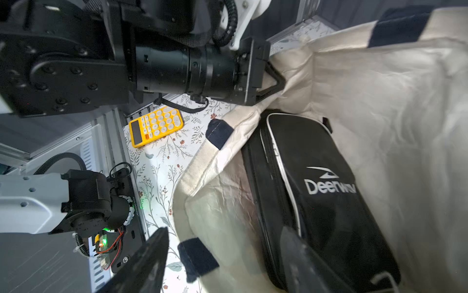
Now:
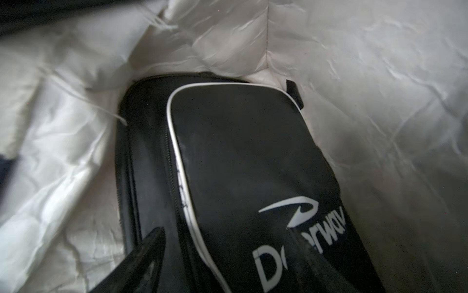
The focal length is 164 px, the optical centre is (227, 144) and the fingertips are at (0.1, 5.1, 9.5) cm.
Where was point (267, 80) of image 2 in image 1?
[311, 116]
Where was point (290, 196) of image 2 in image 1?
[323, 166]
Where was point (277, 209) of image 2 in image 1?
[315, 169]
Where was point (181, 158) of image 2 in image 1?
[274, 139]
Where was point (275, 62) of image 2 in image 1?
[315, 107]
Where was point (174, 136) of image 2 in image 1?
[271, 130]
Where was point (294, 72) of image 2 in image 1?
[326, 112]
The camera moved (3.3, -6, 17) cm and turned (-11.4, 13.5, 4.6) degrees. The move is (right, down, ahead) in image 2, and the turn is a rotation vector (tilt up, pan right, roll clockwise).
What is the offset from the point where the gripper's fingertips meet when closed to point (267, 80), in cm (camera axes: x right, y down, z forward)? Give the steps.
Same point in image 1: (311, 116)
Lens distortion: small
Corrected for the turn = (311, 116) rotated by (11.4, -13.5, -4.6) degrees = (266, 80)
Parallax in x = 266 - 267 = -1 px, too small to triangulate
Estimated depth ≈ 22.7 cm
Right of the camera ≈ 5.6 cm
Down from the camera ≈ -8.2 cm
Offset = (right, down, depth) - fingertips = (5.6, -8.2, 22.7) - (0.1, 5.1, 9.5) = (5.5, -13.3, 13.2) cm
Between the fingers? no
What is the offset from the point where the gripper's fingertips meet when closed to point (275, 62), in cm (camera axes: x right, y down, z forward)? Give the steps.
Same point in image 1: (315, 107)
Lens distortion: small
Corrected for the turn = (315, 107) rotated by (11.4, -13.5, -4.6) degrees = (270, 70)
Parallax in y = 70 - 62 = 8 px, too small to triangulate
Estimated depth ≈ 21.6 cm
Right of the camera ≈ 6.3 cm
Down from the camera ≈ -10.0 cm
Offset = (right, down, depth) - fingertips = (6.3, -10.0, 21.6) - (0.1, 5.1, 9.5) = (6.2, -15.1, 12.1) cm
Between the fingers? no
